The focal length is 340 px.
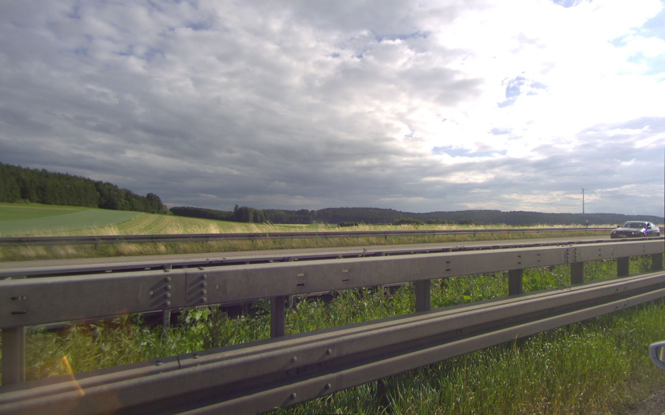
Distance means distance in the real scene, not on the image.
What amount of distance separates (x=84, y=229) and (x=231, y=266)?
756 centimetres

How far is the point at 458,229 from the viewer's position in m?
23.3

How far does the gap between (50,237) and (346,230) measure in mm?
12515

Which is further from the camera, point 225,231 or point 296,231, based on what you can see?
point 296,231

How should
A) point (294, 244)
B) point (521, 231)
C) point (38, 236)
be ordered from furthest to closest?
point (521, 231) > point (294, 244) > point (38, 236)

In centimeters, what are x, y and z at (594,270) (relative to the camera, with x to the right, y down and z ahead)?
(500, 113, 658)

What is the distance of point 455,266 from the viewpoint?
1092 centimetres

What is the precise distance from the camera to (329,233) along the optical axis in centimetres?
1797

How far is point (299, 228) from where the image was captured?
1915cm

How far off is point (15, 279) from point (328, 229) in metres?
14.3

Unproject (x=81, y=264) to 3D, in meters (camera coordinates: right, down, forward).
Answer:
(-7.43, 1.52, 10.01)

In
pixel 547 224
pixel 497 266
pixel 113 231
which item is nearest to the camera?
pixel 497 266

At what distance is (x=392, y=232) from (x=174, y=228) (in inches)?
462

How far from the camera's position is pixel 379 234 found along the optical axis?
2004 cm

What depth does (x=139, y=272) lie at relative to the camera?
880 centimetres

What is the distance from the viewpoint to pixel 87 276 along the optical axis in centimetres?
835

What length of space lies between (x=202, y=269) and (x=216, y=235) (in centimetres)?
571

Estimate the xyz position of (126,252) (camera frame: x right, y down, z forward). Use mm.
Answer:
(-7939, 1569, 12973)

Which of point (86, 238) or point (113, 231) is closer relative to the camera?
point (86, 238)

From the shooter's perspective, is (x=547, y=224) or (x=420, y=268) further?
(x=547, y=224)

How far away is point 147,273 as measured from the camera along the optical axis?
29.0 feet

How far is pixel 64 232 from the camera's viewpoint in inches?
514

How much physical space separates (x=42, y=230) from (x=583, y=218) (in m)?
39.8
